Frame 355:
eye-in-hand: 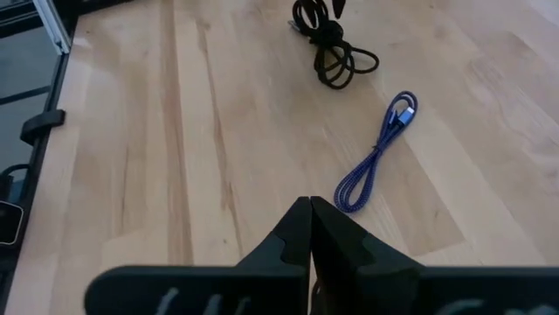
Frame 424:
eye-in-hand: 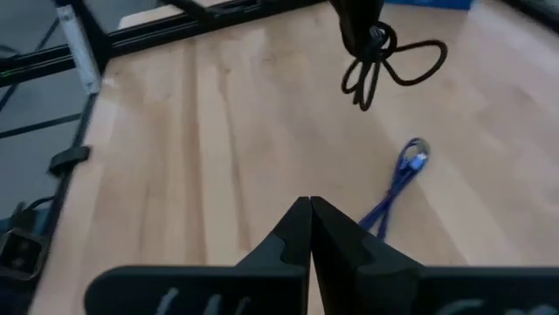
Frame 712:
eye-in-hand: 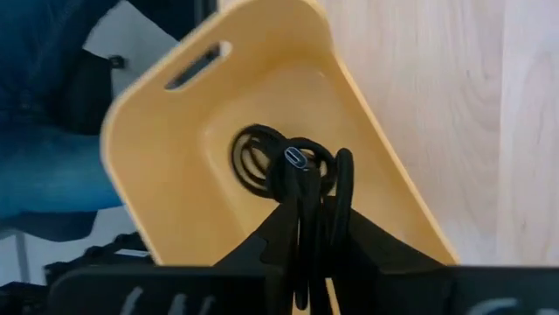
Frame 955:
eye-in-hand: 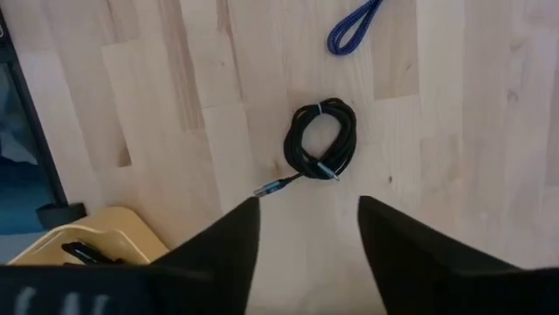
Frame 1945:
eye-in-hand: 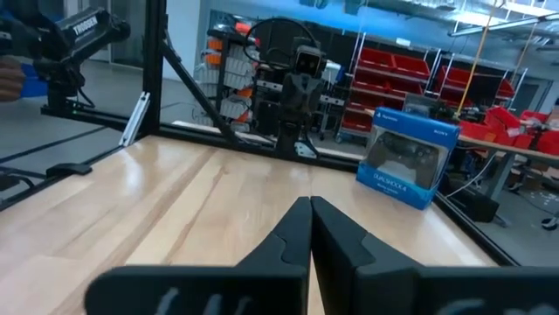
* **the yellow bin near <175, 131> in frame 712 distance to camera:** 8 inches
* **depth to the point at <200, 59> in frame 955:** 12 inches
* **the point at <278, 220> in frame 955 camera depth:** 13 inches
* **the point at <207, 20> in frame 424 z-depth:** 22 inches
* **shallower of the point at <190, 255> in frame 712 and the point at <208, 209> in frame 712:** The point at <190, 255> in frame 712
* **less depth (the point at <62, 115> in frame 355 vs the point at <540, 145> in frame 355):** The point at <540, 145> in frame 355
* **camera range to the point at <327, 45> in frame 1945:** 148 inches
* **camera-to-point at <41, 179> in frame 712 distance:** 19 inches
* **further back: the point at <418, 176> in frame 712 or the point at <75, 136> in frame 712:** The point at <75, 136> in frame 712
